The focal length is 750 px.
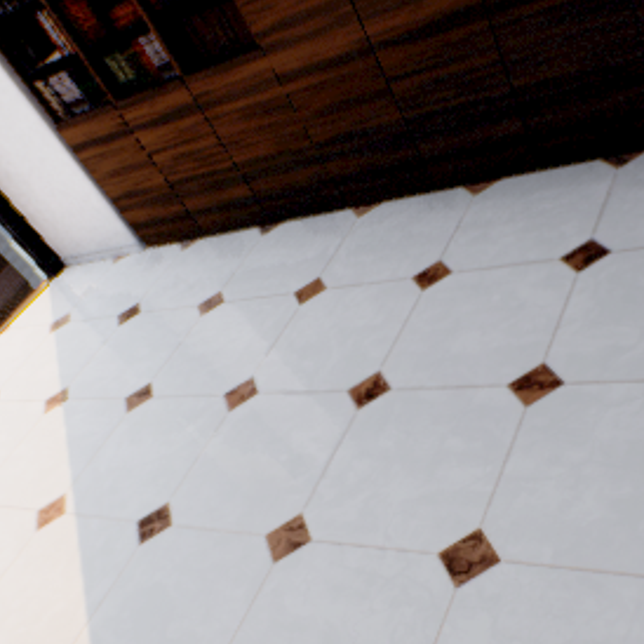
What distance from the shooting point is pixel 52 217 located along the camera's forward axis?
19.8ft

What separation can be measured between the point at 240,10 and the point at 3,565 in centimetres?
288

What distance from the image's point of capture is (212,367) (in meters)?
3.96

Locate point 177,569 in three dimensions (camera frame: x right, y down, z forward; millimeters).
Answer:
(-552, 964, 2860)

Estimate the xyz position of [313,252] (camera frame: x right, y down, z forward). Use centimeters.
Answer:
(-2, -36, 441)

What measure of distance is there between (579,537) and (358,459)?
38.9 inches

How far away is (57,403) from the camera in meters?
4.55

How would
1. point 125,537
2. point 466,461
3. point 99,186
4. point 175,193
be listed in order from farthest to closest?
point 99,186 → point 175,193 → point 125,537 → point 466,461

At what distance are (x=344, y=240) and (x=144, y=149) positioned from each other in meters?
1.53

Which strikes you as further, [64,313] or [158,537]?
[64,313]

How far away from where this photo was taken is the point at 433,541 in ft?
7.65

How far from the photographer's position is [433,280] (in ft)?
11.7

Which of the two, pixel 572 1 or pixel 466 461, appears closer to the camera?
pixel 466 461

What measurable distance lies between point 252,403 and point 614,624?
2.06 meters

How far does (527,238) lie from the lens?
3442 millimetres

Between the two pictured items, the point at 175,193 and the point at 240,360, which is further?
the point at 175,193

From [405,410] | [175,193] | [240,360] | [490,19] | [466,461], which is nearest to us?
[466,461]

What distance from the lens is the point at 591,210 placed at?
337 centimetres

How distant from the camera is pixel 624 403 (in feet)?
7.83

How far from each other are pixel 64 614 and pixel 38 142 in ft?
11.5

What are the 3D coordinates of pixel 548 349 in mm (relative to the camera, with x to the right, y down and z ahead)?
(861, 108, 2784)

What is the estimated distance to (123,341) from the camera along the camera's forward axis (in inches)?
187

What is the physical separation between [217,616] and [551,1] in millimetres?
2797
